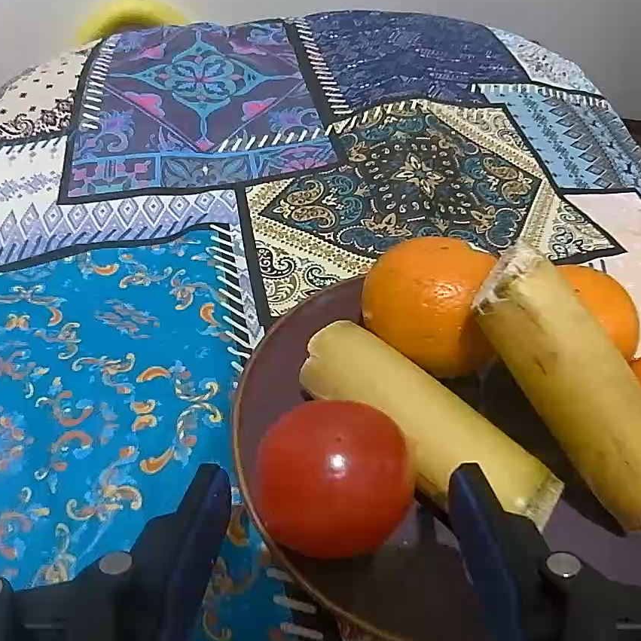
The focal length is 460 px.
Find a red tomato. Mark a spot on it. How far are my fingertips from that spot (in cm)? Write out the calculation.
Where the fingertips would meet: pixel (341, 476), depth ≈ 13.1 cm
Red tomato: pixel (334, 466), depth ≈ 12.4 cm
Forward = object depth − fingertip depth = 12.4 − 13.1 = -0.7 cm
Right of the fingertips ≈ -0.2 cm
Down from the fingertips ≈ -0.4 cm
Distance = √(forward² + right² + down²) = √((-0.7)² + (-0.2)² + (-0.4)²) = 0.8 cm
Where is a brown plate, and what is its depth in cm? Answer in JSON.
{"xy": [409, 592], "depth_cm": 13.3}
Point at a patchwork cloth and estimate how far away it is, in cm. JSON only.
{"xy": [32, 361], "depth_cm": 18.9}
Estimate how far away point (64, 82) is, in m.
0.28
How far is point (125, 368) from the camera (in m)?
0.19
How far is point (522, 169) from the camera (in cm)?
32.1
